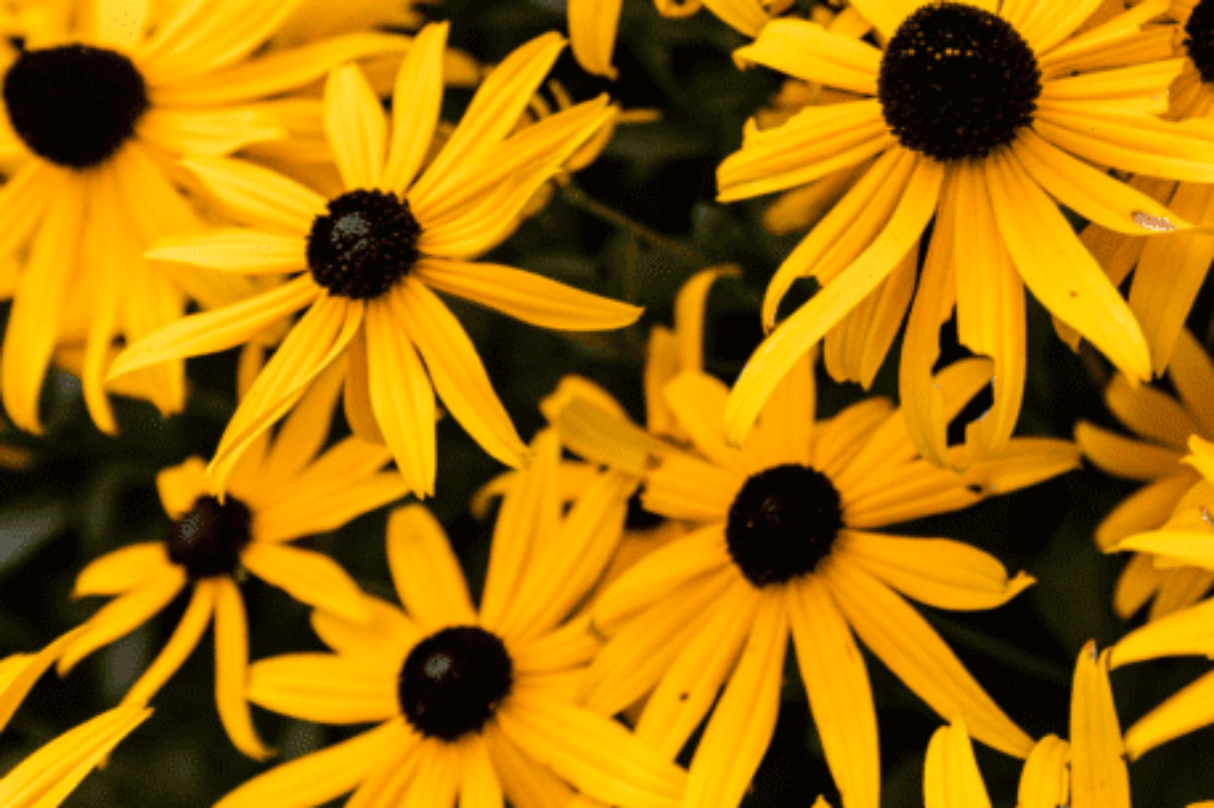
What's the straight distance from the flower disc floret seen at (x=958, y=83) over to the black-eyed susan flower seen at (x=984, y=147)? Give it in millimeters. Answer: The distance is about 9mm.
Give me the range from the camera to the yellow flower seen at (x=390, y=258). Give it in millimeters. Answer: Roughly 276mm.
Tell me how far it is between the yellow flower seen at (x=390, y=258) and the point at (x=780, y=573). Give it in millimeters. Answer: About 61mm, straight-line.
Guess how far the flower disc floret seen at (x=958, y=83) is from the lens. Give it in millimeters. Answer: 250mm.
